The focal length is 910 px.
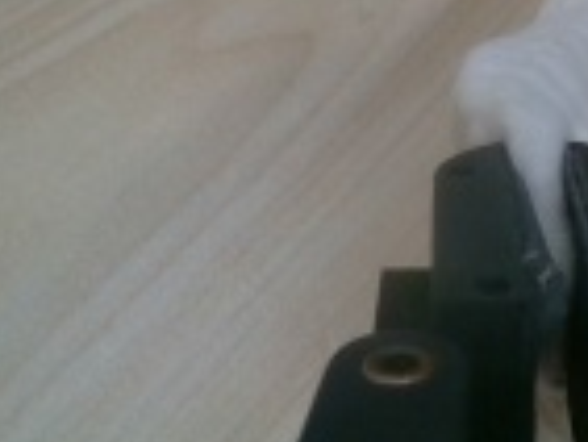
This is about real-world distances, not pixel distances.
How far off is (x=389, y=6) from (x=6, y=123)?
0.268ft

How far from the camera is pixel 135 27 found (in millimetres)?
183

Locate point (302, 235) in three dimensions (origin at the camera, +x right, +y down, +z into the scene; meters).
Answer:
(0.002, 0.002, 0.169)

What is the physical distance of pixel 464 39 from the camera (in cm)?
19.6

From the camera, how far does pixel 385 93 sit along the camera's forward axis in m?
0.186

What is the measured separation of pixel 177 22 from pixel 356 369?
0.417ft

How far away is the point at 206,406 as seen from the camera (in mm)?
153

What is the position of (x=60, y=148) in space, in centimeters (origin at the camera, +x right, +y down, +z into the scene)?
(-4.0, -1.3, 16.8)

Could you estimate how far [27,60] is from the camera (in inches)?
6.89

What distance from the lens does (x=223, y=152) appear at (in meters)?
0.174

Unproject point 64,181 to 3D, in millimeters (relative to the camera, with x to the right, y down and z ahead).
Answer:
(-39, -7, 166)

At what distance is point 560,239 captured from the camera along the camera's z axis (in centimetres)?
9.3

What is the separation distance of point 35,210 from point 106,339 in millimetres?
26

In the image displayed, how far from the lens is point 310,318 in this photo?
0.531 feet

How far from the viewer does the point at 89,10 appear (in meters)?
0.182

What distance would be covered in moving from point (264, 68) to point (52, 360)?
0.225 ft
